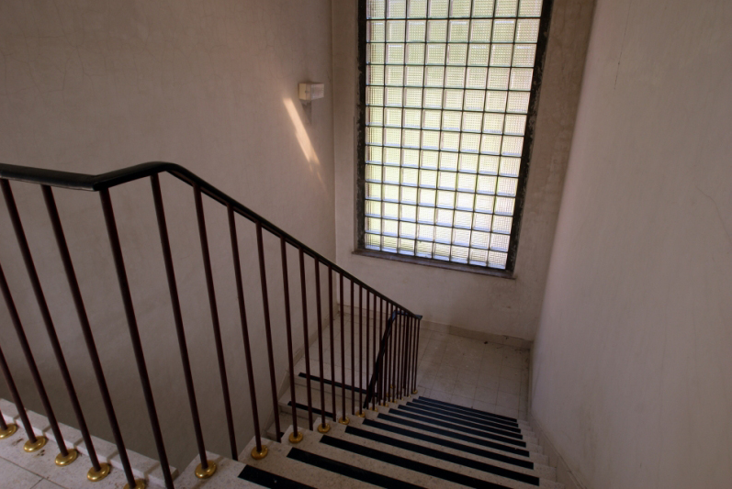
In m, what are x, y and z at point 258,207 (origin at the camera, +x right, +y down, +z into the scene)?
(-0.95, -0.32, 3.96)

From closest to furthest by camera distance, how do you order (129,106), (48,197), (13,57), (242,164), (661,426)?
(48,197) < (661,426) < (13,57) < (129,106) < (242,164)

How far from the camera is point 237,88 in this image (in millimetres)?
3490

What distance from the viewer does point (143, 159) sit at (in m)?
2.67

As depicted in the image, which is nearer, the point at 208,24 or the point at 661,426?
the point at 661,426

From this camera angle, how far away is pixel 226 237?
139 inches

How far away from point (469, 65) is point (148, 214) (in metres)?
3.42

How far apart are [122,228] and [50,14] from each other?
1096 millimetres

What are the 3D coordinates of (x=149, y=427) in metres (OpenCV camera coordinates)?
(-1.38, 1.17, 2.86)

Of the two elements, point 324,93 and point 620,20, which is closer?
point 620,20

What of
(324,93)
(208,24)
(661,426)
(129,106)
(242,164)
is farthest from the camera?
(324,93)

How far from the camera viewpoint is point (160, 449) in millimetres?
1237

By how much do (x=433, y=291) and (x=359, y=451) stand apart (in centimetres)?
374

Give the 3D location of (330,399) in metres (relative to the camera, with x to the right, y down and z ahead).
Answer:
(-0.38, 1.66, 4.79)

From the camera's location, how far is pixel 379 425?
2.72 m

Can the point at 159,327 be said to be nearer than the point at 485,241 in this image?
Yes

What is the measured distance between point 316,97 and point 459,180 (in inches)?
71.1

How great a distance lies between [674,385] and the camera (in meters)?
1.33

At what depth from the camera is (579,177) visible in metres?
3.60

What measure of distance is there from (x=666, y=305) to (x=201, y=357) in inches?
118

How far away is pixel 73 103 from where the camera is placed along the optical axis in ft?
7.32

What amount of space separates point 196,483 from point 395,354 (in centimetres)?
268

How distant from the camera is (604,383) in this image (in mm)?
2082
